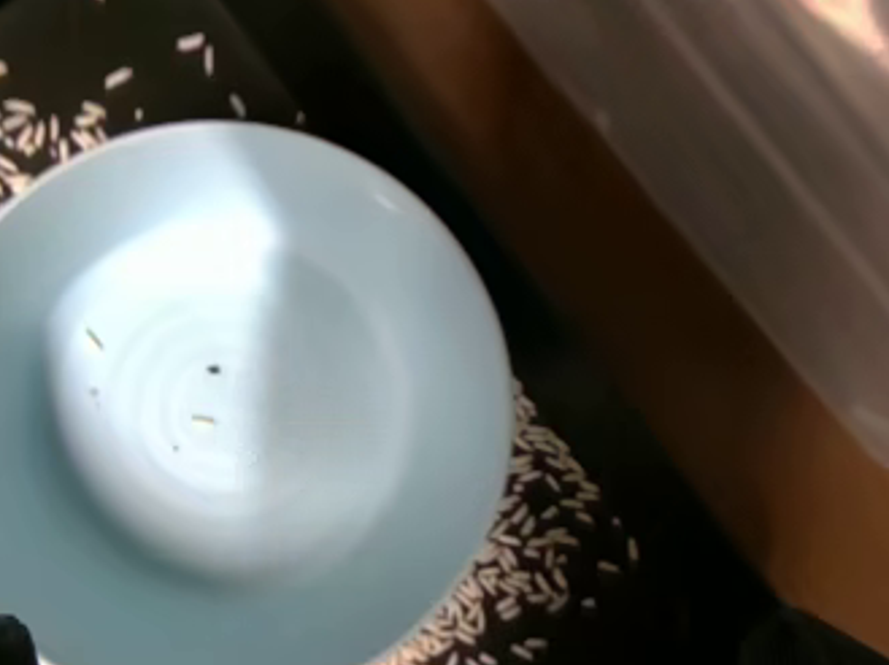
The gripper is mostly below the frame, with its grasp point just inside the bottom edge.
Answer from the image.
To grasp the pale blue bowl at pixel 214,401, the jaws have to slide left.
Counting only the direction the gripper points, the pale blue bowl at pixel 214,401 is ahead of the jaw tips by 125mm.
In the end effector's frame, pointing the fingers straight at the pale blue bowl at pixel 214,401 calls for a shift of 45mm to the left and 38mm down.
